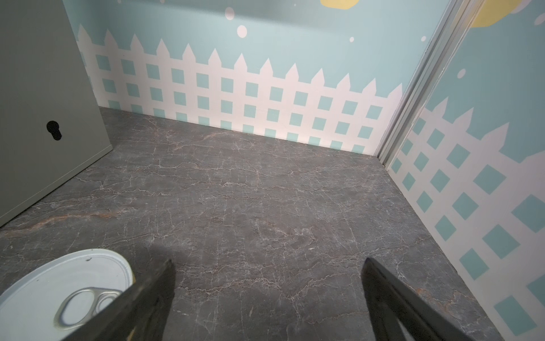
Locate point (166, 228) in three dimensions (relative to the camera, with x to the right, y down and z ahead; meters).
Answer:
(-0.127, 0.076, 0.237)

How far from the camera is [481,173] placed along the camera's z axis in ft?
0.93

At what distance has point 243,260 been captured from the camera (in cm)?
22.0

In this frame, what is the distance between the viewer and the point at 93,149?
0.997 feet

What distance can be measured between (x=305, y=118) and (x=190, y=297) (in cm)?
41.5

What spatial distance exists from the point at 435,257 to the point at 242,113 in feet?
1.47

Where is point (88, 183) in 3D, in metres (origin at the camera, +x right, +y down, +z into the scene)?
(-0.259, 0.028, 0.275)

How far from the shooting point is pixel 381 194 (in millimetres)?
358

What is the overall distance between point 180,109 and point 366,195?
0.47m

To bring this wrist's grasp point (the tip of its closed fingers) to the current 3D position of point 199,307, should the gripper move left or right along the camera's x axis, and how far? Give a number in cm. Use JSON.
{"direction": "left", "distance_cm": 6.3}

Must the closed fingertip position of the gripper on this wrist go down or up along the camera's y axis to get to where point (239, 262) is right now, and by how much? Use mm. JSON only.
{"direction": "down", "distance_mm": 56}

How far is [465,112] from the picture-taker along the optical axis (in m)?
0.32

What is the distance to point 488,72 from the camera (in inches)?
11.53

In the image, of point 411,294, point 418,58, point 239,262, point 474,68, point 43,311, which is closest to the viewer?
point 411,294

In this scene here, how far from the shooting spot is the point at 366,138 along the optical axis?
0.50m

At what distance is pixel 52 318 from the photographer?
11.6 centimetres

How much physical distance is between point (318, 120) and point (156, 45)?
413mm

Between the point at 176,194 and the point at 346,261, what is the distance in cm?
24.8

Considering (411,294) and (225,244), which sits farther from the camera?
(225,244)

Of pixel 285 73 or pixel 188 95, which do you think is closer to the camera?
pixel 285 73

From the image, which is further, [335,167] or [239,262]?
[335,167]

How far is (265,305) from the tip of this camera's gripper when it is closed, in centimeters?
12.4

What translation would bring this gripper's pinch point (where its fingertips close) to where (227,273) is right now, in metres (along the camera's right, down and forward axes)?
(-0.043, 0.061, 0.112)

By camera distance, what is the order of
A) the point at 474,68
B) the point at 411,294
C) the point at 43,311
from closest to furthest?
the point at 411,294, the point at 43,311, the point at 474,68

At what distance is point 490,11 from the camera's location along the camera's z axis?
304mm

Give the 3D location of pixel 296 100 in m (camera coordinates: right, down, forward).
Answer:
(0.069, -0.143, 0.465)

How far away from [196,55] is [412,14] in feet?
1.47
